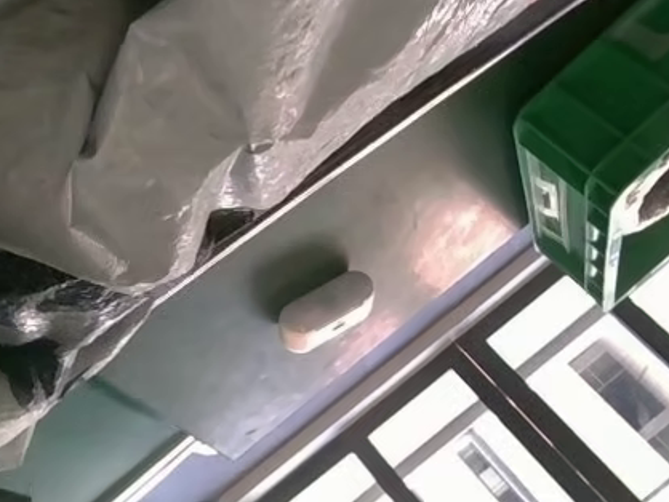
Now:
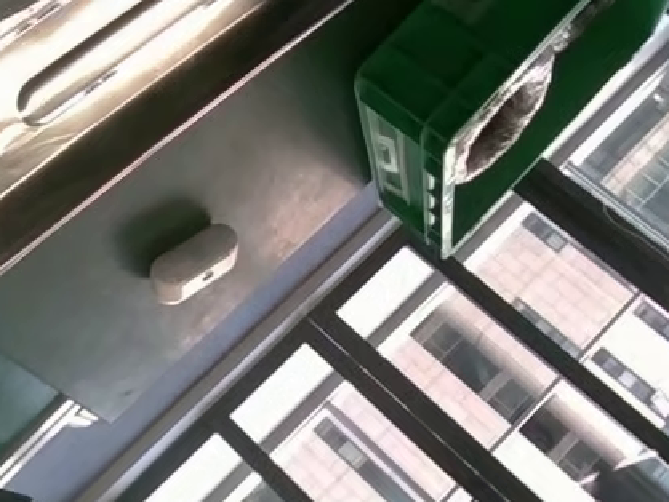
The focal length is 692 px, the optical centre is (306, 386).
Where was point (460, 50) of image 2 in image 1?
[640, 90]
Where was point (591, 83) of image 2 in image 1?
out of view
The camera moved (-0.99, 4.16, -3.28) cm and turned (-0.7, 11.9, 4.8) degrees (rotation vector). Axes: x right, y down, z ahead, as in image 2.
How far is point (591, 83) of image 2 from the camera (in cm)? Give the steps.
In image 1: out of view, so can't triangulate
Estimated depth: about 80.1 cm
